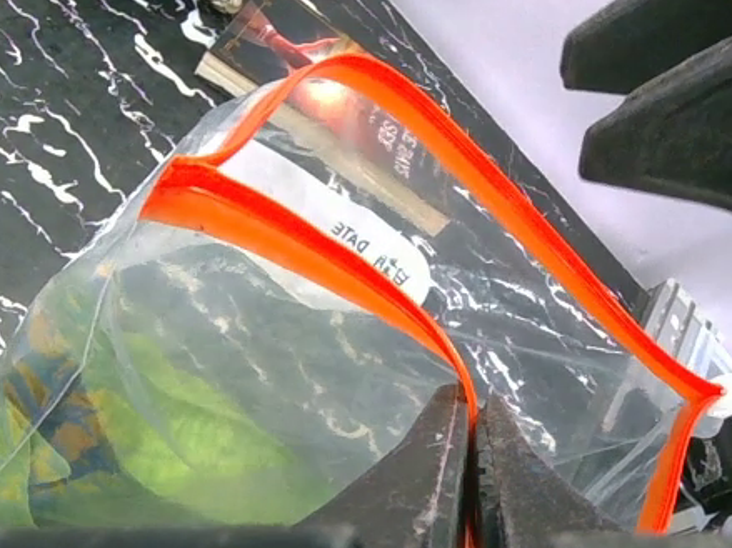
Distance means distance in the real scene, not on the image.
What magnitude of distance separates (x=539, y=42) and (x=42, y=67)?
0.445m

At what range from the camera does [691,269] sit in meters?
0.739

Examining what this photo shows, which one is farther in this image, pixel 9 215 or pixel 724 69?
pixel 9 215

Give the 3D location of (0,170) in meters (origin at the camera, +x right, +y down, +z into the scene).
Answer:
(-0.189, -0.053, 0.415)

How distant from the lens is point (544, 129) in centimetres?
73.2

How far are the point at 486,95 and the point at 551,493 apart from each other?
68.7 centimetres

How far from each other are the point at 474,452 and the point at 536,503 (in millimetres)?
28

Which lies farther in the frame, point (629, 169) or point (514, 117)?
point (514, 117)

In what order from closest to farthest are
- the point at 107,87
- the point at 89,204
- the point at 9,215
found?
the point at 9,215 → the point at 89,204 → the point at 107,87

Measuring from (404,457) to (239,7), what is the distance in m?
0.524

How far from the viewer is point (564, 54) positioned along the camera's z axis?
7.39 inches

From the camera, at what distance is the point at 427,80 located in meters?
0.688

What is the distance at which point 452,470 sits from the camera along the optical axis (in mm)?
100

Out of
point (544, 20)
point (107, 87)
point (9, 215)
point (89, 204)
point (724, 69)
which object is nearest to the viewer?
point (724, 69)

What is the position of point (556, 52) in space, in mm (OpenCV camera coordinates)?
(187, -217, 699)

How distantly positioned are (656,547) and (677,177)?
0.122m

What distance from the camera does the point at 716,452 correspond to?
0.458m

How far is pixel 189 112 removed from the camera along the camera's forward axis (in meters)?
0.507

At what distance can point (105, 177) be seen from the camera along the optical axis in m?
0.447

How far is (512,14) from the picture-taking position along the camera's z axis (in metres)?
0.707

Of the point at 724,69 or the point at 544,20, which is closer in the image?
the point at 724,69

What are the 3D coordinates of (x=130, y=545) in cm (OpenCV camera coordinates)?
(-1.1, 1.3, 3.5)
